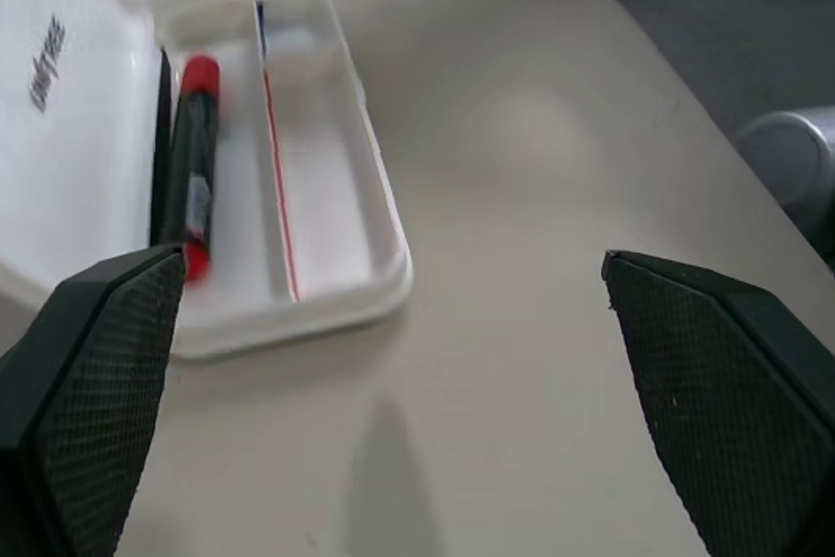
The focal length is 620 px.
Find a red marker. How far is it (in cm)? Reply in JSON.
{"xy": [195, 165], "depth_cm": 22.9}
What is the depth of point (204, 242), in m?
0.211
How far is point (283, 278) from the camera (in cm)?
20.8
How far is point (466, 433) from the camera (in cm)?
16.9
